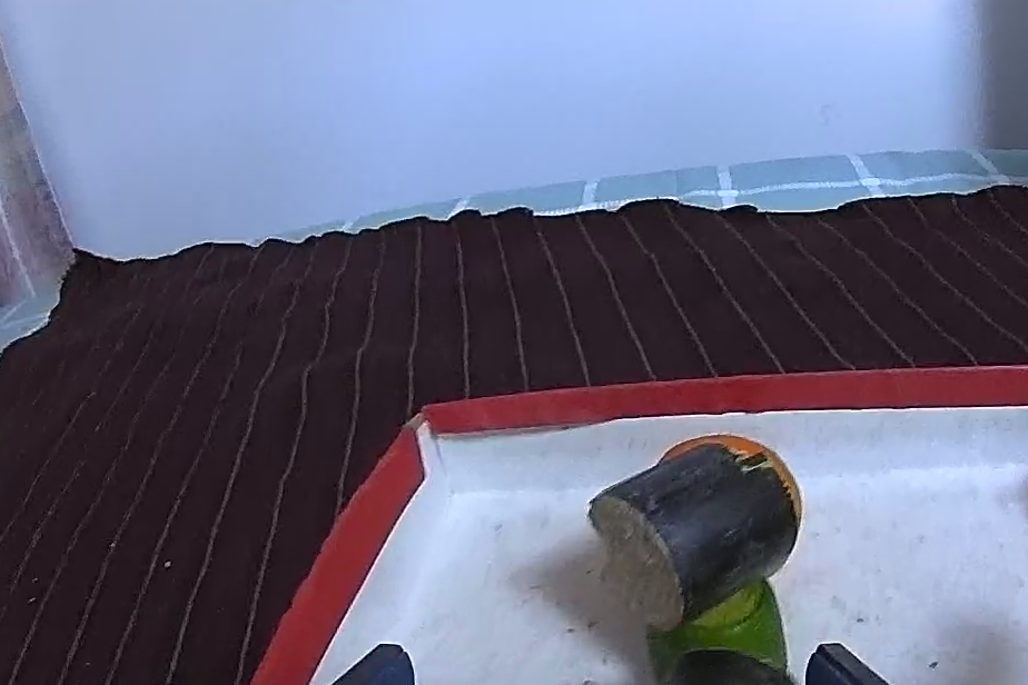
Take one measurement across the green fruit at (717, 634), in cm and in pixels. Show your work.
Physical size ~ 3.1 cm
Edges: (648, 649), (781, 622)
Apparent size = sqrt((781 - 648)**2 + (649 - 622)**2) = 136 px
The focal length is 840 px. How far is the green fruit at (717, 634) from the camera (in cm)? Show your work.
Depth = focal length * physical size / apparent size = 840 * 3.1 / 136 = 19.1 cm
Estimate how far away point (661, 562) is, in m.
0.170
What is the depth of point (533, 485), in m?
0.268
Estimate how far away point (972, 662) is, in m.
0.192
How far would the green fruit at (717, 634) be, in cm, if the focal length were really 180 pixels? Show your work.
Depth = focal length * physical size / apparent size = 180 * 3.1 / 136 = 4.1 cm
